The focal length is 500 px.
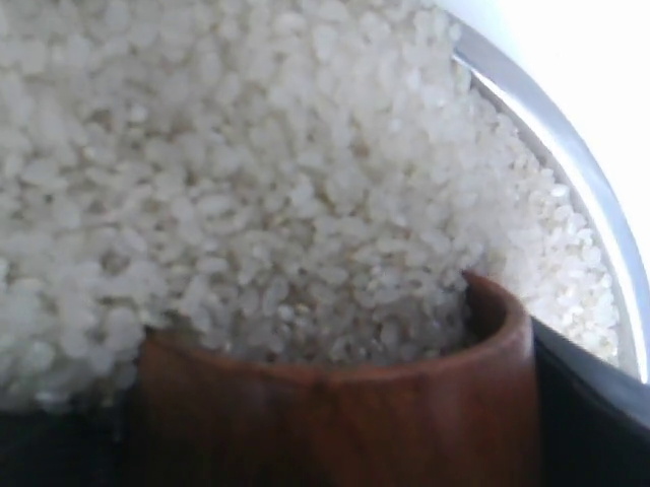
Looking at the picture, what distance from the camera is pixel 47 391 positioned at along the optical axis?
7.4cm

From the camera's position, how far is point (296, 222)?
0.090 metres

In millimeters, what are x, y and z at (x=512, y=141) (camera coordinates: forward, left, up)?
(122, -46, 20)

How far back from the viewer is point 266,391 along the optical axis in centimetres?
6.5

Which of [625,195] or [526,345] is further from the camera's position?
[625,195]

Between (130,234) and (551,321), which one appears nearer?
(130,234)

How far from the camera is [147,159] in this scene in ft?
0.265

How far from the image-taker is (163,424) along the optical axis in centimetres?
7.3

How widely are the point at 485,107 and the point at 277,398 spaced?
0.085 metres

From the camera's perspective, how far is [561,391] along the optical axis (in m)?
0.083

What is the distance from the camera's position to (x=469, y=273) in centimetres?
11.1

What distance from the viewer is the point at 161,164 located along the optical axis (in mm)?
81

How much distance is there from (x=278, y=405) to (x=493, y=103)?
0.287 ft

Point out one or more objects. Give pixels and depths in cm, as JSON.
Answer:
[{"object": "shiny round steel plate", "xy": [554, 137], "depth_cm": 12.4}, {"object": "glossy reddish-brown wooden cup", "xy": [335, 406], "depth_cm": 6.4}, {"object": "off-white rice", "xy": [254, 182], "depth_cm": 8.7}]

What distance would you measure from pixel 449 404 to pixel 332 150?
1.90 inches

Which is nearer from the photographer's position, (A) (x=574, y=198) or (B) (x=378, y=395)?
(B) (x=378, y=395)

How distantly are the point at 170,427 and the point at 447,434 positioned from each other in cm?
3.9

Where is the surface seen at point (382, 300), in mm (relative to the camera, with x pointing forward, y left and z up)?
(98, -11, -15)
